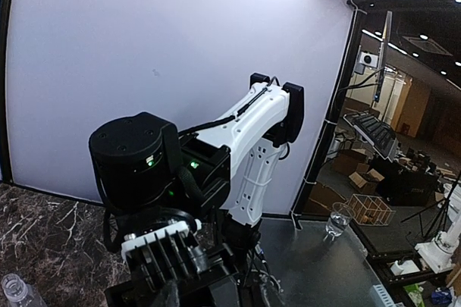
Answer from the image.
Question: What's the along-axis gap between the gripper tips and the bottle seen at (25, 300)?
Answer: approx. 6.8 centimeters

Question: Sideways, where's the bottle seen at (25, 300) compared to the fingertips?
Answer: left: 23.3 centimeters

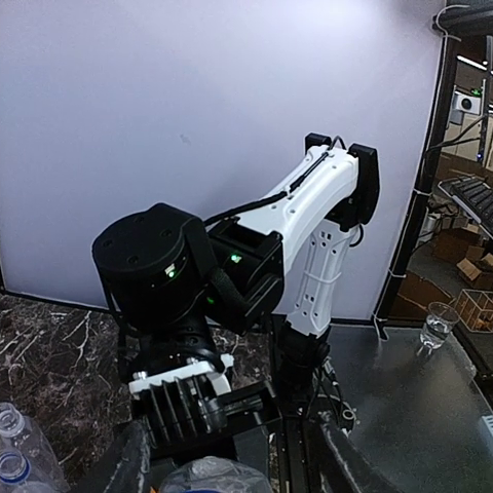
Question: What's the along-axis gap between the gripper tips and the bottle seen at (20, 431)?
Answer: approx. 11.7 centimeters

Question: Sideways, where's the bottle seen at (20, 431) compared to the fingertips?
Answer: left: 20.6 centimeters

